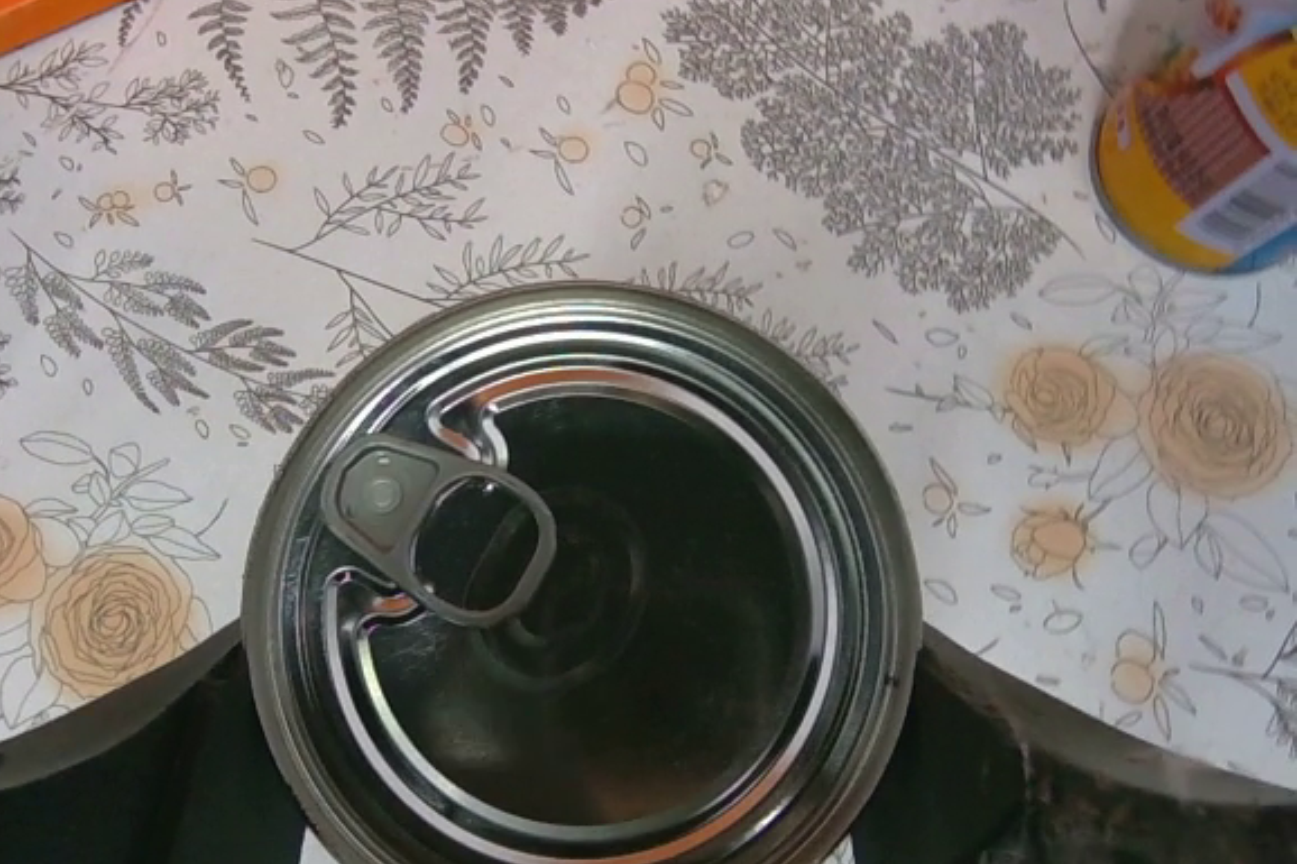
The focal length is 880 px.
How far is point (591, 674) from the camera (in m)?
0.11
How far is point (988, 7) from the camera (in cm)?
25.2
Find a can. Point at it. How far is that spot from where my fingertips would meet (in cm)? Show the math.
Where the fingertips would meet: at (582, 602), depth: about 14.9 cm
Can: at (582, 618), depth: about 11.4 cm
Ahead = object depth - fingertip depth = 11.4 - 14.9 = -3.5 cm
Right of the fingertips: about 0.0 cm
Down from the fingertips: about -0.2 cm
Total distance = sqrt(ahead^2 + right^2 + down^2) = sqrt((-3.5)^2 + 0.0^2 + (-0.2)^2) = 3.5 cm
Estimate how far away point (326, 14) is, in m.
0.26
